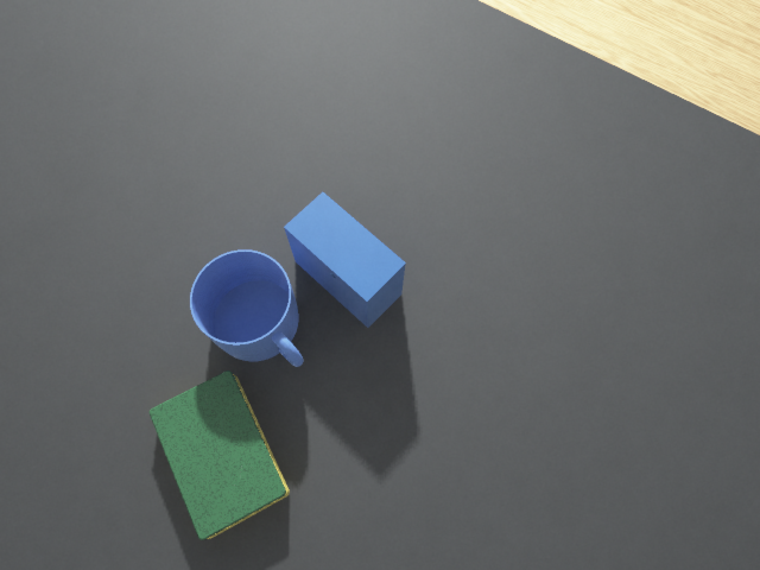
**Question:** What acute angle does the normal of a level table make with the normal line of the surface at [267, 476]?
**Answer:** 0 deg

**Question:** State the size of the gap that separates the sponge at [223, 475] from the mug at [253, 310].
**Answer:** 1.4 centimetres

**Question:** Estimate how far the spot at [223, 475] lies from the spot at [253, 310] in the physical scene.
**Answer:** 14.8 centimetres

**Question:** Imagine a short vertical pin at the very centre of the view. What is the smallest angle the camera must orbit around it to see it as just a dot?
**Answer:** 21 deg

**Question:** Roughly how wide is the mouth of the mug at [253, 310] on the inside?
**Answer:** 7.9 centimetres

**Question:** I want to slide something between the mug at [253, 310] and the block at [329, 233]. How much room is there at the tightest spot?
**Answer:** 2.4 centimetres

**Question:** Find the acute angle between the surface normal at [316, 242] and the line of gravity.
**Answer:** 0 deg

